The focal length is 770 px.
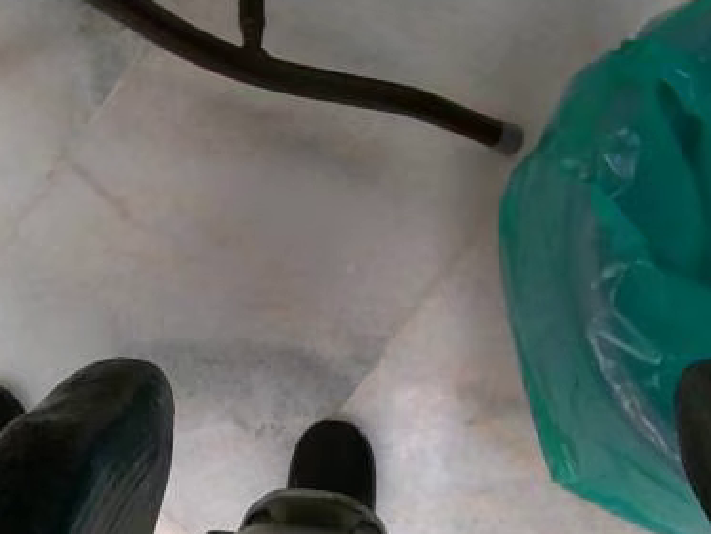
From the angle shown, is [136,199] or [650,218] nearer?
[650,218]

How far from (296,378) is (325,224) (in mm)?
132

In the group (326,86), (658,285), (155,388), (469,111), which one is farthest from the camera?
(469,111)

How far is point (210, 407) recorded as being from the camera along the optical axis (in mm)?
632

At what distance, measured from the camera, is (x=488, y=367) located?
2.091 ft

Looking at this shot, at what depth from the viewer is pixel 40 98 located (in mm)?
671

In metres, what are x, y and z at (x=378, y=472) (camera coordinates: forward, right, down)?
(0.627, 0.019, 0.169)

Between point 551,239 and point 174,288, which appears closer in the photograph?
point 551,239

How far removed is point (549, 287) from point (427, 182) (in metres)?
0.27

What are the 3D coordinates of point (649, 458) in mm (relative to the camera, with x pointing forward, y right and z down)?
(370, 141, 92)

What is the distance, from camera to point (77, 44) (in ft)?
2.23

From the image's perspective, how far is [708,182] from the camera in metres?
0.41

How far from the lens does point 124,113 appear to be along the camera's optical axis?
669 millimetres

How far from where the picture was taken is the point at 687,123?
0.40m

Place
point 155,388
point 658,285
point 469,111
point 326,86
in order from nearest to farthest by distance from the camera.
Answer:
point 155,388, point 658,285, point 326,86, point 469,111

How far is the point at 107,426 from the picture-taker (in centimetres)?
7.5

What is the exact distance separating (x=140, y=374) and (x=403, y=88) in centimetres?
50.7

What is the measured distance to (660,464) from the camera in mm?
368

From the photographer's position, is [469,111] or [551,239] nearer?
[551,239]

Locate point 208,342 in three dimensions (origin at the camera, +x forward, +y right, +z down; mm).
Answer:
(640, -123, 64)

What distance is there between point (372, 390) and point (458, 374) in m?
0.07

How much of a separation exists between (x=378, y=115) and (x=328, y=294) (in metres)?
0.16

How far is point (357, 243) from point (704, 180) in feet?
0.99
